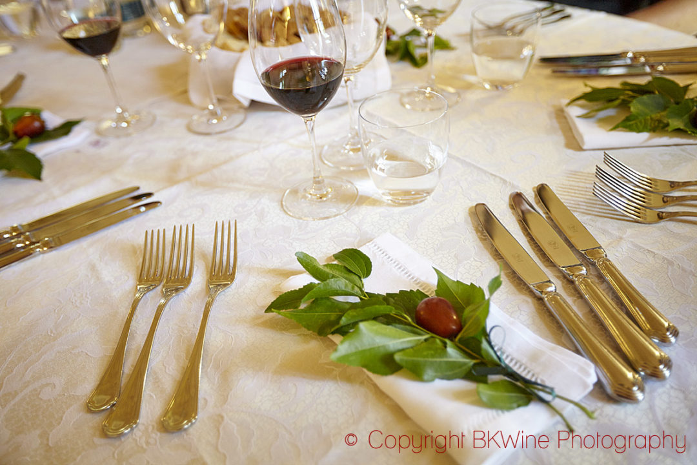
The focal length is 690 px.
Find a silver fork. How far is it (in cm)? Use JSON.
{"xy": [137, 377], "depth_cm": 48.9}
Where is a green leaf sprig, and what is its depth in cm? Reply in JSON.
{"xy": [401, 335], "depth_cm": 44.9}
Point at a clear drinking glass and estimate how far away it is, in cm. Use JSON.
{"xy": [404, 144], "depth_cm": 61.2}
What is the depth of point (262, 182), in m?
0.718
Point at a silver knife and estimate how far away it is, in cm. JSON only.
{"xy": [564, 312], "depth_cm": 48.7}
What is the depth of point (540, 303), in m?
0.514
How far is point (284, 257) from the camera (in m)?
0.599
